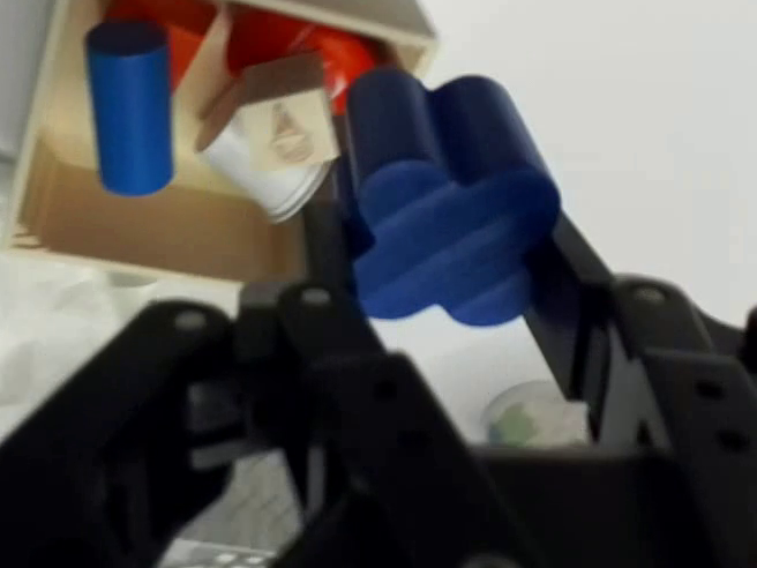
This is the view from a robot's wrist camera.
Q: Before I do anything, I need to know how wide the blue clover-shaped block at pixel (455, 197) is. I need it in cm.
A: 3.7cm.
